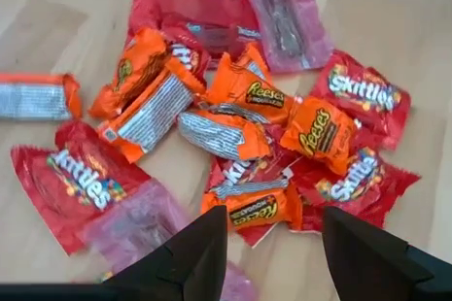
Find the left/right offset of the orange candy at (321, 129) relative to the tips of the gripper. Use a full sentence.
Answer:
In the left-right direction, the orange candy at (321, 129) is displaced from the claw by 1.7 inches right.
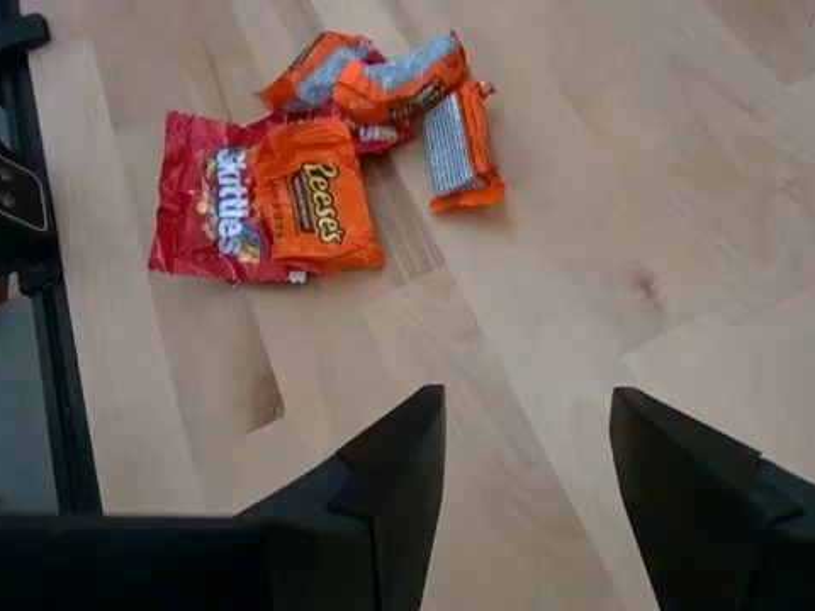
Find the left/right offset of the orange packet at (467, 180) relative to the tips of the gripper. Use a full sentence.
Answer:
In the left-right direction, the orange packet at (467, 180) is displaced from the claw by 0.7 inches left.
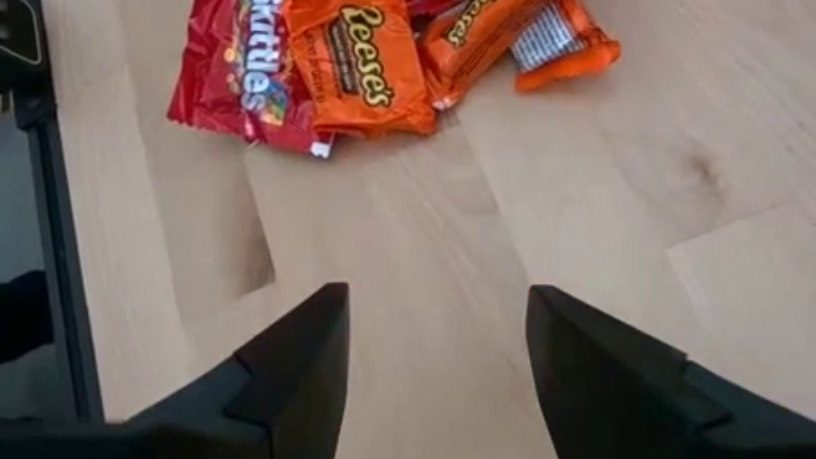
Find the left/right offset of the red shiny packet at (242, 98) relative to the tips of the gripper. Use a full sentence.
Answer:
In the left-right direction, the red shiny packet at (242, 98) is displaced from the claw by 2.9 inches left.
